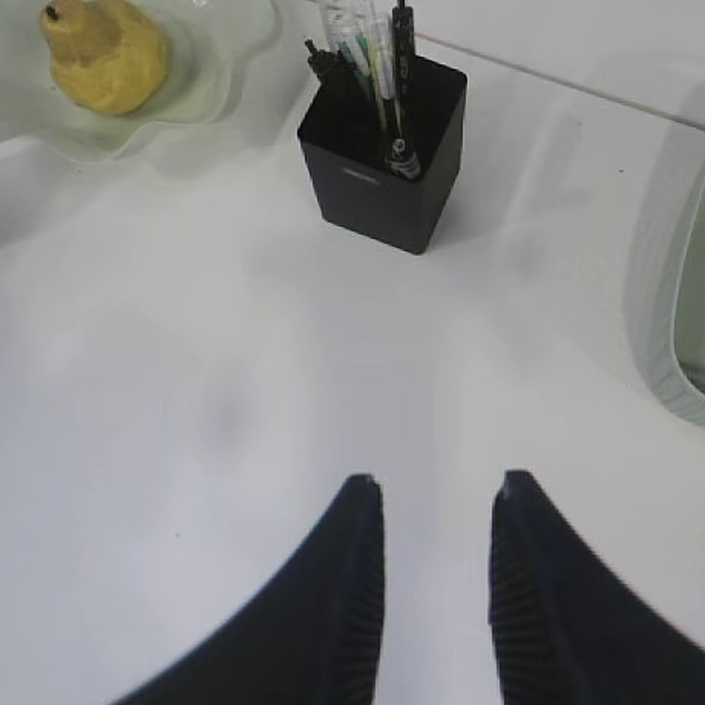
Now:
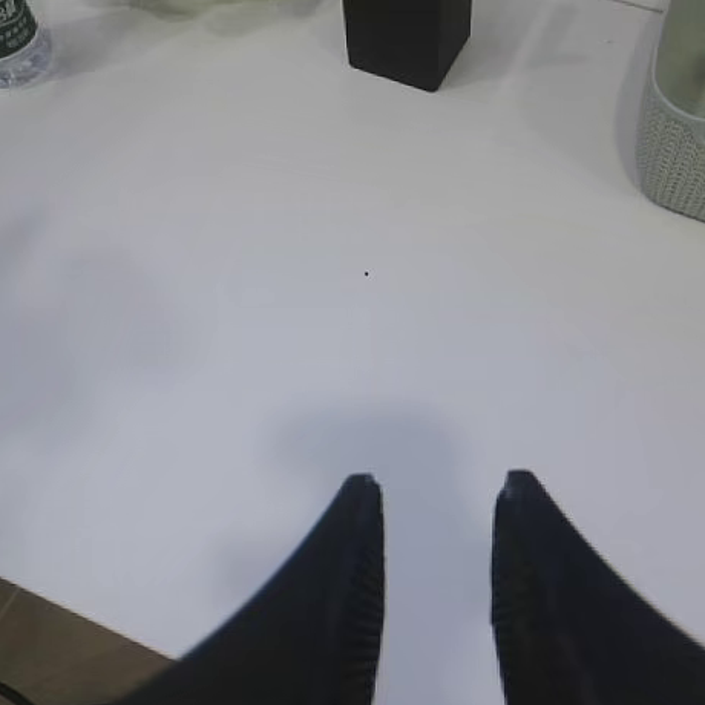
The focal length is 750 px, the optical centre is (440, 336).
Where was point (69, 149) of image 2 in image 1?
[18, 348]
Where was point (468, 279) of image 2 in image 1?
[460, 513]
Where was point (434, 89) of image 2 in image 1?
[420, 252]
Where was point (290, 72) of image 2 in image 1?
[257, 228]
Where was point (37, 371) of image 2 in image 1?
[18, 643]
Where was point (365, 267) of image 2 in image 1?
hidden
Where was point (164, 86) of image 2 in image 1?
[116, 253]
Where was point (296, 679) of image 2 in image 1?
on the gripper
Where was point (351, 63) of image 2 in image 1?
[325, 218]
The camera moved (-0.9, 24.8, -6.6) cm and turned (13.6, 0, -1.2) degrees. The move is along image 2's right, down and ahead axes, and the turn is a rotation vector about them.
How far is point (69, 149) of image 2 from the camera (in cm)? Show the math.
Match in image 1: (18, 348)
Lens distortion: small
With the camera's turn undone = (18, 348) rotated by (-13.6, 0, 1.2) degrees = (3, 521)
Parallax in y = 521 - 149 = 372 px
Pixels from centre = 521 - 336 = 185 px
Depth = (focal length × move down - pixels from centre × move ahead) / parallax = (750 × 24.8 - 185 × (-6.6)) / 372 = (18600 - (-1221)) / 372 = 19821 / 372 = 53.3 cm
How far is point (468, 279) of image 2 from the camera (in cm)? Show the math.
Match in image 1: (460, 513)
Lens distortion: small
With the camera's turn undone = (460, 513) rotated by (-13.6, 0, 1.2) degrees = (456, 717)
Parallax in y = 717 - 279 = 438 px
Pixels from centre = 717 - 336 = 381 px
Depth = (focal length × move down - pixels from centre × move ahead) / parallax = (750 × 24.8 - 381 × (-6.6)) / 438 = (18600 - (-2514.6)) / 438 = 21114.6 / 438 = 48.2 cm
